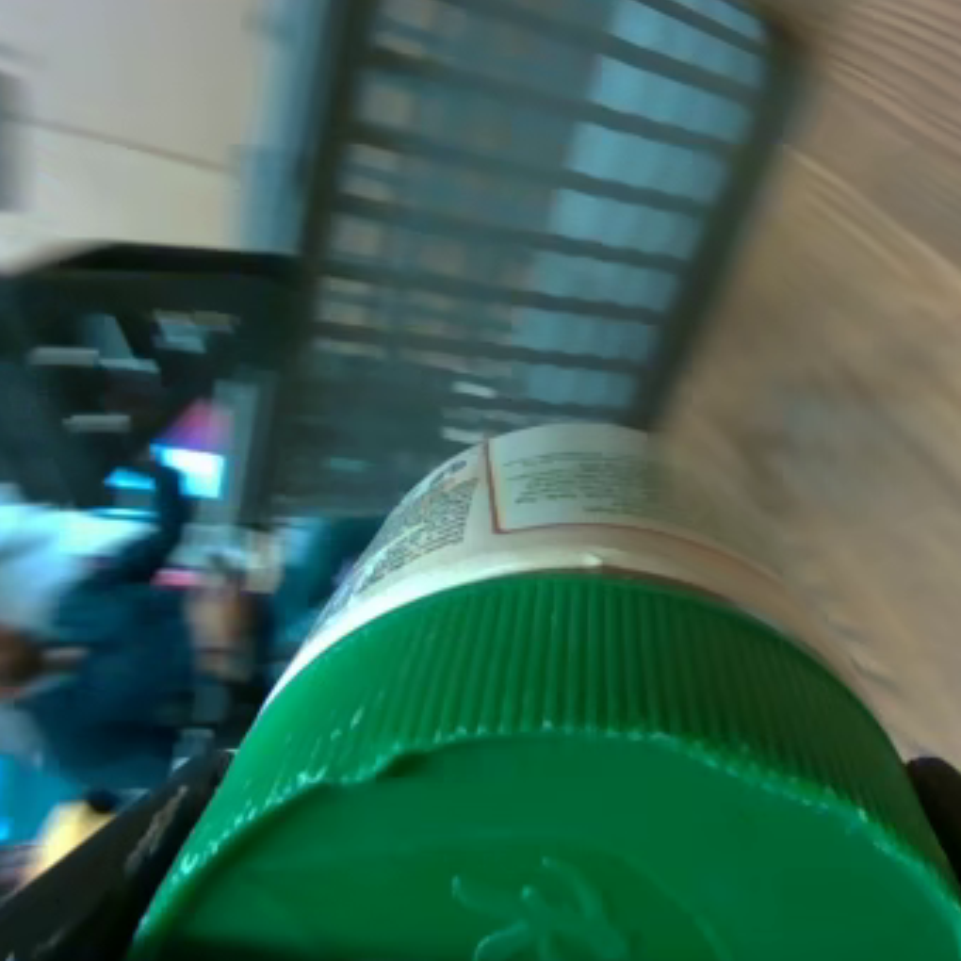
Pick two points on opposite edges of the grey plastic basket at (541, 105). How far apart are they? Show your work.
Real size ≈ 26.8 cm
Edges: (263, 235), (732, 244)
Apparent size = √((732 - 263)² + (244 - 235)²) = 469 px
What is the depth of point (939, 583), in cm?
39.9
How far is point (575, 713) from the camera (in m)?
0.061
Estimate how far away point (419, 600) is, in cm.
7.8
